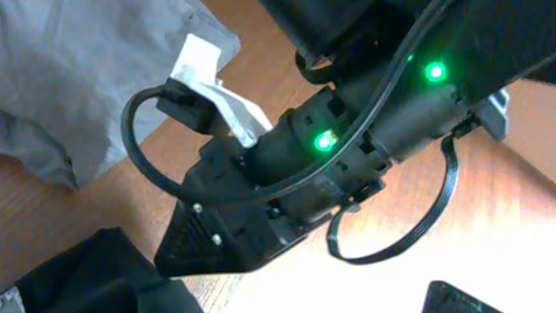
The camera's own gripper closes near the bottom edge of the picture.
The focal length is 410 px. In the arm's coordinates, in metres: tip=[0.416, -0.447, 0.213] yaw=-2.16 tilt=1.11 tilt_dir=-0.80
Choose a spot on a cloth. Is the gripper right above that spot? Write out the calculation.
Cloth: at (20, 24)
Where the gripper would land: below the image
Error right in the image ≈ -0.109 m
Error up in the image ≈ 0.239 m
Image right, in the arm's axes = (cos(yaw), sin(yaw)) = (cos(-2.16), sin(-2.16)) = (-0.556, -0.831)
Image up, in the arm's axes = (-sin(yaw), cos(yaw)) = (0.831, -0.556)
Move = error right × image right + error up × image up = -0.109 × (-0.556, -0.831) + 0.239 × (0.831, -0.556) = (0.259, -0.042) m
Goal = tip + move = (0.416, -0.447) + (0.259, -0.042) = (0.675, -0.489) m
Length of the move = √(0.259² + (-0.042)²) = 0.262 m
Lined up (within 0.02 m)? 0.262 ≥ 0.02, so no
